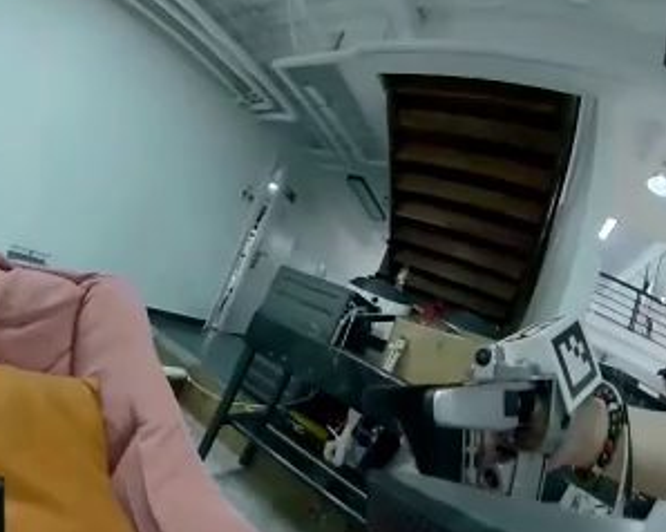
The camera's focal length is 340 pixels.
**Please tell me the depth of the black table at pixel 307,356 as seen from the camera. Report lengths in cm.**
Looks like 127.3 cm.

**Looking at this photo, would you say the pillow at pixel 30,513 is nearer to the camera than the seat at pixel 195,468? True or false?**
True

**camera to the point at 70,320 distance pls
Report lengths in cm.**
The point at 70,320 sits about 48.4 cm away.

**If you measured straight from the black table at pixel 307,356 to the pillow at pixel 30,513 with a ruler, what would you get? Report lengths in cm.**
Just about 109.3 cm.

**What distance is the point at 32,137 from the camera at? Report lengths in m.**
The camera is 1.499 m from the point at 32,137.

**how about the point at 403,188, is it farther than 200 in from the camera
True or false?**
False

